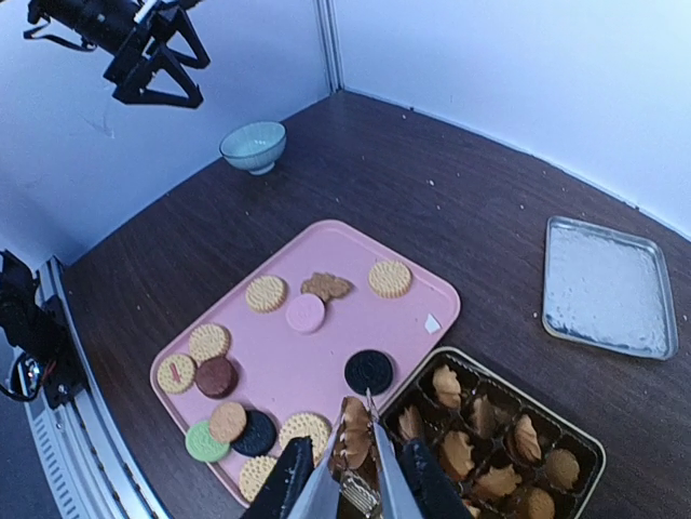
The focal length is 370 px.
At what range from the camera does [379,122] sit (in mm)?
663

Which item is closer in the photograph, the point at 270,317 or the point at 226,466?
the point at 226,466

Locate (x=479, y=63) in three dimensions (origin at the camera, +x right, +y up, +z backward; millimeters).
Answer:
(223, 333, -545)

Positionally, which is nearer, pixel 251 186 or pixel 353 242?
pixel 353 242

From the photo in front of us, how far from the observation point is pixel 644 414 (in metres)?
0.268

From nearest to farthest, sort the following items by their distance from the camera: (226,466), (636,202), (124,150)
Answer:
(226,466) → (636,202) → (124,150)

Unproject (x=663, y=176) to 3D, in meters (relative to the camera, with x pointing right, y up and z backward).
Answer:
(0.478, 0.122, -0.408)

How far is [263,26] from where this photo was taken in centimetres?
62.1

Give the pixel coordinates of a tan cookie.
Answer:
(354, 430)

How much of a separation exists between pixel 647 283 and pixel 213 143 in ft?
2.561

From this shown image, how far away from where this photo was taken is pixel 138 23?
0.251 meters

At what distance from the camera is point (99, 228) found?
57.9 cm

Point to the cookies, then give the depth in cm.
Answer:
(266, 293), 41.2 cm

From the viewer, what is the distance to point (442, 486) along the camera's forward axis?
6.4 centimetres

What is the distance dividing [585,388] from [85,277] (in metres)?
0.693

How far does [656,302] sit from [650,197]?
0.204 m

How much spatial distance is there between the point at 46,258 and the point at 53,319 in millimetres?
176

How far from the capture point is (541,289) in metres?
0.388

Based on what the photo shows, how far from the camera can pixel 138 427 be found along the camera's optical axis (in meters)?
0.323
